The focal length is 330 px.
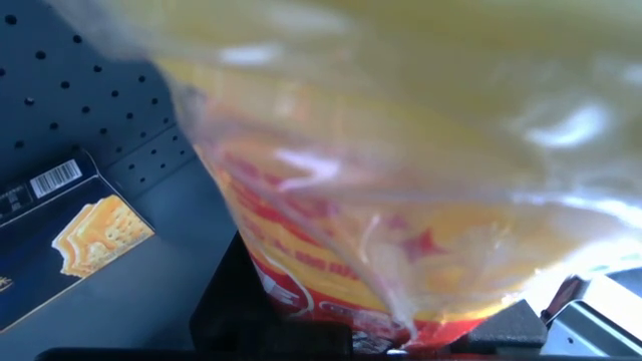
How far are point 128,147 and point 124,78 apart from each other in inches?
2.94

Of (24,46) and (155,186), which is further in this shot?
(155,186)

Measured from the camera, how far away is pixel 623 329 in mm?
401

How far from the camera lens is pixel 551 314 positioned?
0.432m

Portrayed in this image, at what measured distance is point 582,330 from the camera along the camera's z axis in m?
0.416

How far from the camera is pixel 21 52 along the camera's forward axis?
0.729ft

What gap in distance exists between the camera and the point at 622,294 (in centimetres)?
41.7

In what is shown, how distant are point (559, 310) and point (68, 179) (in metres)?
0.562

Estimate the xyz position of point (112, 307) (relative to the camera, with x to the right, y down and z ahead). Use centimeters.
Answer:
(-19.8, 11.7, 31.2)

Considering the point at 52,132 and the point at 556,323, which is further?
the point at 556,323

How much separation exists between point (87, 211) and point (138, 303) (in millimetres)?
104

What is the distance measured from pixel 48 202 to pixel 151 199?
0.419 ft

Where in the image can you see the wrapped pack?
(401,170)

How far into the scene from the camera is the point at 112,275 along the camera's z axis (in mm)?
327

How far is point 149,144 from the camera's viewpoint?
34.3 cm

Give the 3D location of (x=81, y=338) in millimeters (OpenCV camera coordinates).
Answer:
(-217, 140, 297)

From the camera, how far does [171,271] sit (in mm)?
337
